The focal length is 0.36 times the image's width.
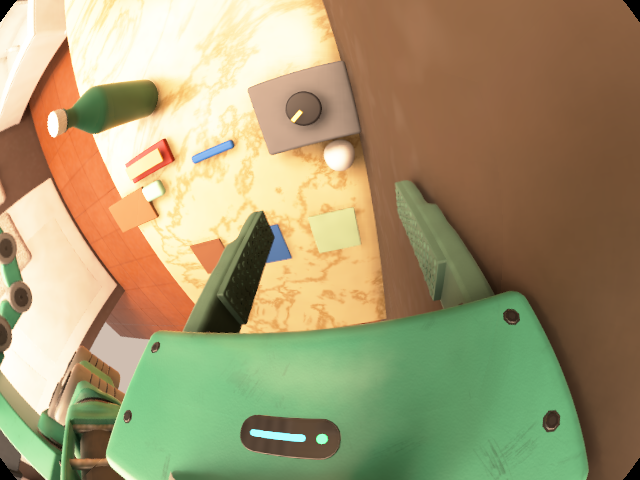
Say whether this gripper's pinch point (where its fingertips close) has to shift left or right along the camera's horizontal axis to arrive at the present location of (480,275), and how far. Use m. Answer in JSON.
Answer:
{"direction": "right", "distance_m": 0.044}

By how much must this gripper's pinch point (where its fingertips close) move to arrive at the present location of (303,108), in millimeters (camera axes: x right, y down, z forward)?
(-28, -150, 124)

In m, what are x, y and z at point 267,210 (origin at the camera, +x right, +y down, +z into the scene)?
(-0.100, -0.056, 0.436)

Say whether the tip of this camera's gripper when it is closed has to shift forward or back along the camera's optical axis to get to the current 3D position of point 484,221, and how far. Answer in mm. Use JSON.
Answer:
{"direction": "back", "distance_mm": 86}

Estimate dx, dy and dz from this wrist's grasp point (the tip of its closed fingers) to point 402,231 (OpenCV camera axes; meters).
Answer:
(0.065, 0.013, 0.051)

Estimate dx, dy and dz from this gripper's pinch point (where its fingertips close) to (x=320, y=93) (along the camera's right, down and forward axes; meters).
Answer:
(-0.006, -0.177, 0.127)

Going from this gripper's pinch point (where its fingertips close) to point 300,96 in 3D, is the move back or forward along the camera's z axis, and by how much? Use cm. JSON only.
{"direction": "forward", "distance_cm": 11.5}

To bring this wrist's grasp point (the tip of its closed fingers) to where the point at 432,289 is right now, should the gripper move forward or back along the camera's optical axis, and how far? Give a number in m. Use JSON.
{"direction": "back", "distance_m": 0.062}

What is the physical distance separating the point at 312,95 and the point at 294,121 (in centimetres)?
4.2

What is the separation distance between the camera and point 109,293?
177.6cm

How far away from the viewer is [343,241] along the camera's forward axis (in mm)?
469

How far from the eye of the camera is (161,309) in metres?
2.17

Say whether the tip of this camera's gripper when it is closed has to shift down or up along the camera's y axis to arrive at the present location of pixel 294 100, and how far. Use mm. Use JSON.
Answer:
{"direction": "up", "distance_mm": 160}

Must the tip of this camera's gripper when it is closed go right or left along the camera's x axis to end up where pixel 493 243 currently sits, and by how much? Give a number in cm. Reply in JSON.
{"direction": "right", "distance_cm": 4.4}

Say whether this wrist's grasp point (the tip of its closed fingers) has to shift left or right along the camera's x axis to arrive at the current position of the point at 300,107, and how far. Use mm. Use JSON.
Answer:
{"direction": "left", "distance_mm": 32}

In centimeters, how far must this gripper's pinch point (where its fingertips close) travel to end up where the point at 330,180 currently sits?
26.8

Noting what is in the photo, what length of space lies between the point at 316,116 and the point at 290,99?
0.04 metres

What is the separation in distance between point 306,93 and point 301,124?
0.141 ft

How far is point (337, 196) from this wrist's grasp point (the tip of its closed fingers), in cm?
28.0

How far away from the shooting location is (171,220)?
17.67 inches
